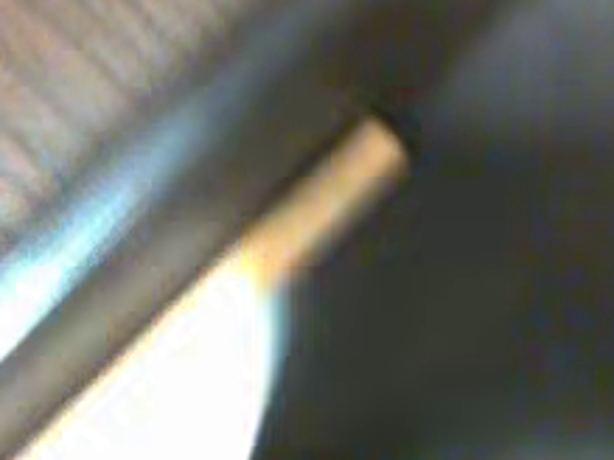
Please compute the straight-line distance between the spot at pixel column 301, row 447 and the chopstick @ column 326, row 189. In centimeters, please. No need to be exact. About 3 centimeters apart.
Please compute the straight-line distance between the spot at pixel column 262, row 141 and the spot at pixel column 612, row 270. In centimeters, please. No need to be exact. About 4 centimeters apart.
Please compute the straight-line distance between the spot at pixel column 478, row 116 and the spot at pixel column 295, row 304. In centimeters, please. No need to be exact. About 3 centimeters apart.
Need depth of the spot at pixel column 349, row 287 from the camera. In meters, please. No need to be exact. Its depth is about 0.09 meters.
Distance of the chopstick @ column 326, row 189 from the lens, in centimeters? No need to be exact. Roughly 9 centimeters from the viewpoint.
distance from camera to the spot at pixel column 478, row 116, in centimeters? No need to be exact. Estimated at 9 centimeters.
